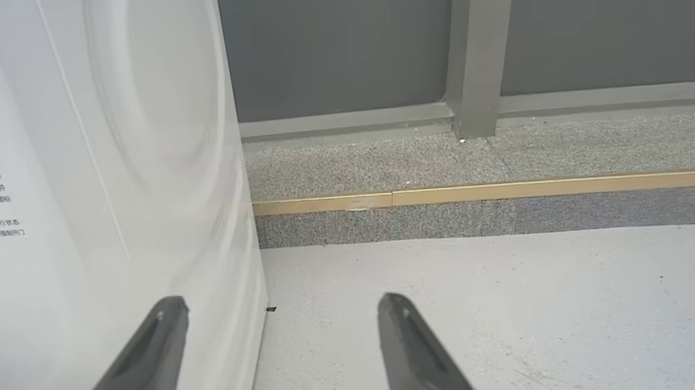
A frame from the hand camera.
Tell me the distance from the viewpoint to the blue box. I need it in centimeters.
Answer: blue box not found
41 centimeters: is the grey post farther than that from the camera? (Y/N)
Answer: Y
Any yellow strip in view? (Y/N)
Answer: Y
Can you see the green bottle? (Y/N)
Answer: N
